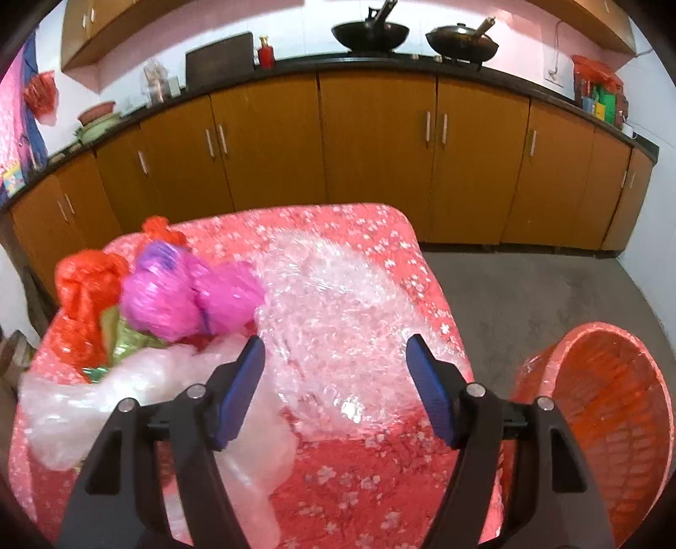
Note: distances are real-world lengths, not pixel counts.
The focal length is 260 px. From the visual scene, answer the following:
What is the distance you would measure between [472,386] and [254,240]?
29.1 centimetres

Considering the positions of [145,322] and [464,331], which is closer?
[145,322]

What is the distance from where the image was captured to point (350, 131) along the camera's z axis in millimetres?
750

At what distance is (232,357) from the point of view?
146mm

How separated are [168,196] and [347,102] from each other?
2.705 ft

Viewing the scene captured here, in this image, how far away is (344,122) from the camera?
2.396ft

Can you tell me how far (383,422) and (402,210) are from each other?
2.905 feet

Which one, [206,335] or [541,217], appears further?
[541,217]

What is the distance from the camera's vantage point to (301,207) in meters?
0.360

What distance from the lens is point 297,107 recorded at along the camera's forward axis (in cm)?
70.0

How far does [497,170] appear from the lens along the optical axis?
77.4 centimetres

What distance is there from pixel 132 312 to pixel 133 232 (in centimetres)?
137.1

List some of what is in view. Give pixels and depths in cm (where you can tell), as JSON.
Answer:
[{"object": "grey concrete floor", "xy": [527, 291], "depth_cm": 86.5}, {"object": "puffy clear plastic bag", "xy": [140, 392]}, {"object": "woven red-orange basket", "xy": [609, 422]}, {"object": "bunched purple-pink bag", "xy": [190, 291], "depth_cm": 12.8}]

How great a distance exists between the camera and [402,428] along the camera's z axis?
14.1cm

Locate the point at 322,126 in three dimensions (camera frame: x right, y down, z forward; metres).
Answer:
(-0.048, -0.484, 0.742)

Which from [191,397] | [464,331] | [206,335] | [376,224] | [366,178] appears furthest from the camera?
[366,178]

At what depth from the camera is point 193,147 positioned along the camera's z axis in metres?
0.780

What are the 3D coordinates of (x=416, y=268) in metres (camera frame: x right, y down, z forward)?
(0.081, -0.007, 0.256)
